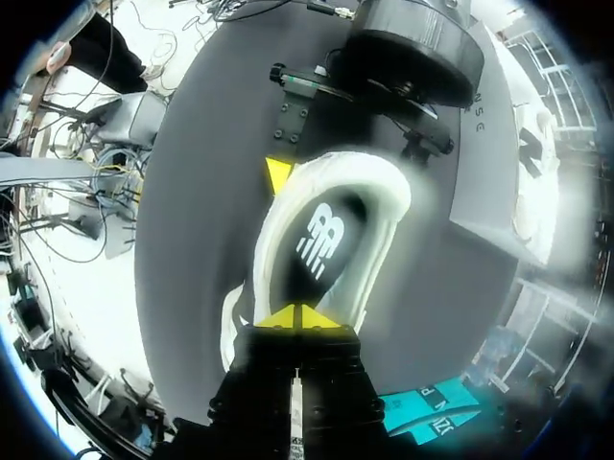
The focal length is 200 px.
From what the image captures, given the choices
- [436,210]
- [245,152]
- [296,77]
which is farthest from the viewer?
[436,210]

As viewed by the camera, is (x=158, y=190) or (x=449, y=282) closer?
(x=158, y=190)

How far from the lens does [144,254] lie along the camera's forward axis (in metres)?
0.196

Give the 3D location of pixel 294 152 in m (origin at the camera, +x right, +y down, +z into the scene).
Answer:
(-0.005, -0.056, 0.135)

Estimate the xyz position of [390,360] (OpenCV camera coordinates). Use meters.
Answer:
(0.141, 0.201, 0.246)

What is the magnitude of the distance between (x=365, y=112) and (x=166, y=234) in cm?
26.0

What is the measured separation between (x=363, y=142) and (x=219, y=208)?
0.165 metres

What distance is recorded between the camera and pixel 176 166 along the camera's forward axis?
0.601ft

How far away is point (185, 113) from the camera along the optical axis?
0.568 ft

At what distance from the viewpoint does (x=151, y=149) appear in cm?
72.1

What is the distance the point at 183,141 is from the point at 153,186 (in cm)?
6.3

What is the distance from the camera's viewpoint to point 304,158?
0.628 ft

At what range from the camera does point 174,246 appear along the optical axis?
0.197 m

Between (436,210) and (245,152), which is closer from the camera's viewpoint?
(245,152)

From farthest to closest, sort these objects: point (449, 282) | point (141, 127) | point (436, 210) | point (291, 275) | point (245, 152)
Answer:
point (141, 127) > point (449, 282) > point (436, 210) > point (245, 152) > point (291, 275)

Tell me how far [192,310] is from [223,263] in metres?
0.081

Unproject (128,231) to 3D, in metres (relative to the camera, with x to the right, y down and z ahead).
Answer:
(-0.807, -0.004, 0.694)

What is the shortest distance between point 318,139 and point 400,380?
1.333 feet

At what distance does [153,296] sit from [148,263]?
0.155ft

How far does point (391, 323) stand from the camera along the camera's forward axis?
23.2 cm

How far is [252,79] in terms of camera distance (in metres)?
0.172

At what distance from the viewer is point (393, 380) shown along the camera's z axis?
0.259 m

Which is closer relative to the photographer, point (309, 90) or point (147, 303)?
point (309, 90)
